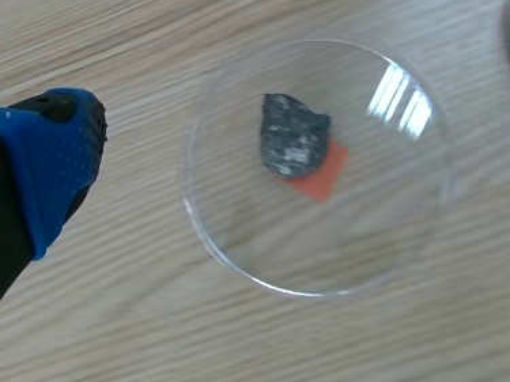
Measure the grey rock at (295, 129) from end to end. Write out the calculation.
Actual span ≈ 2.6 cm
Edges: (292, 177), (297, 99)
Span in the image = √((297 − 292)² + (177 − 99)²) = 78 px
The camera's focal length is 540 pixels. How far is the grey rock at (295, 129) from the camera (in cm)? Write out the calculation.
Depth = focal length × actual span / span in the image = 540 × 2.6 / 78 = 18.0 cm
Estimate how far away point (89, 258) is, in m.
0.195
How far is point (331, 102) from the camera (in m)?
0.197
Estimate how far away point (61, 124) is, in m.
0.100
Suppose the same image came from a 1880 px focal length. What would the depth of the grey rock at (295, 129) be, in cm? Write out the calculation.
Depth = focal length × actual span / span in the image = 1880 × 2.6 / 78 = 62.7 cm
